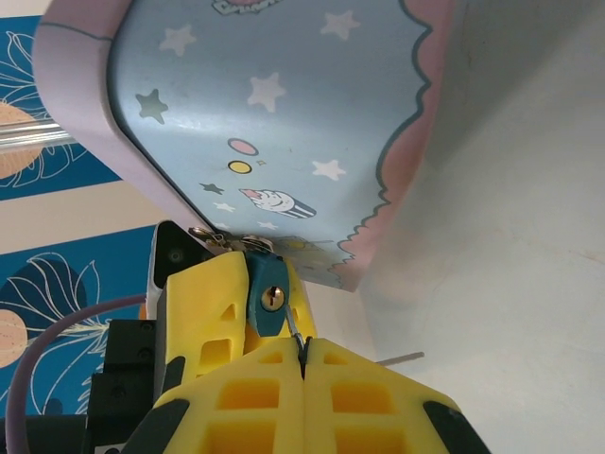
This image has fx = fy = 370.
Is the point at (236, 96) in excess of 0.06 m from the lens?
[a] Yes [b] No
a

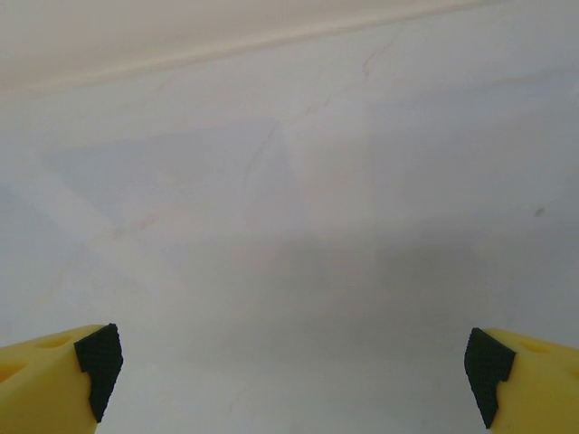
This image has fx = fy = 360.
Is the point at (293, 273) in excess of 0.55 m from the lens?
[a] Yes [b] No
b

